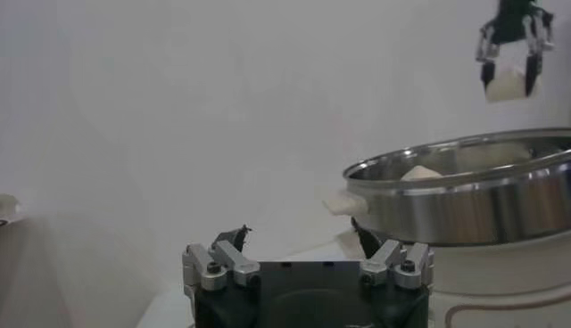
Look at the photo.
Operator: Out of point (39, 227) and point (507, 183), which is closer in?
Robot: point (507, 183)
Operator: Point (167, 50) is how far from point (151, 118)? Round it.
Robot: 15 cm
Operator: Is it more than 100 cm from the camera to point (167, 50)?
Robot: no
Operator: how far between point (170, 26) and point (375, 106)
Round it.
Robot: 52 cm
